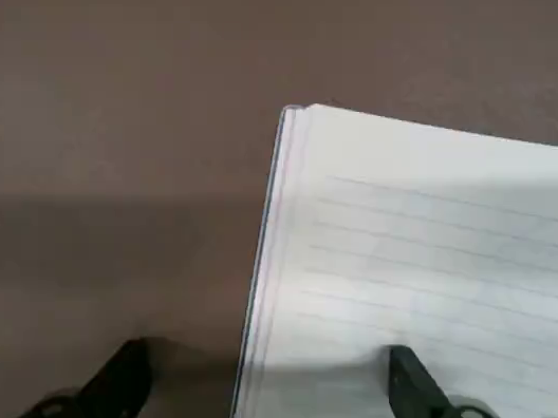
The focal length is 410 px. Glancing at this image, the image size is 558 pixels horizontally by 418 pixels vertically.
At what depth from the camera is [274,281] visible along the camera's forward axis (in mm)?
139

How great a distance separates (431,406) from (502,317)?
0.049 metres

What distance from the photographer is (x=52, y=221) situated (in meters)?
0.147

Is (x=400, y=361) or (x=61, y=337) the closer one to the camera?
(x=400, y=361)

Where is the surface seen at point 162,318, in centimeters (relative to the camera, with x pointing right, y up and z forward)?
(-4.1, -3.9, 14.6)

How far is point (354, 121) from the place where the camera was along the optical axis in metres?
0.134

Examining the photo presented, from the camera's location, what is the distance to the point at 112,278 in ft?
0.480

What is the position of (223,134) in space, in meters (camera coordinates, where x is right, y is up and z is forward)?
(-0.019, 0.025, 0.141)

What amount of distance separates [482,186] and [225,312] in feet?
0.317

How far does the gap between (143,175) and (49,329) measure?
0.216ft

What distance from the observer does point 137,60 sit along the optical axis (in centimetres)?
14.2

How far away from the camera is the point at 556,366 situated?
13.3cm

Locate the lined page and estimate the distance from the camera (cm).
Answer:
(449,251), 13.3 cm

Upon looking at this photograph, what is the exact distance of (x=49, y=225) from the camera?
147mm

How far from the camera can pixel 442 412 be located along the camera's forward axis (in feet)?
0.330
